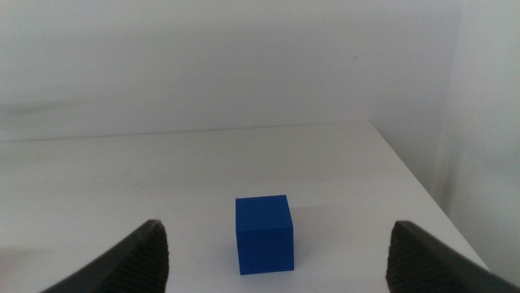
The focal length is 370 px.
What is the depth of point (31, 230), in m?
0.41
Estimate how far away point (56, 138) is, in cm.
66.9
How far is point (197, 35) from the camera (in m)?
0.59
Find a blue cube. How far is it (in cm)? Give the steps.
Position in the image: (264, 233)
Edges: (262, 196), (267, 272)
Size in pixels = √((267 − 262)² + (272 − 196)²) = 76 px
Actual size ≈ 6.9 cm
Depth = focal length × actual size ÷ size in pixels = 370 × 6.9 ÷ 76 = 33.6 cm
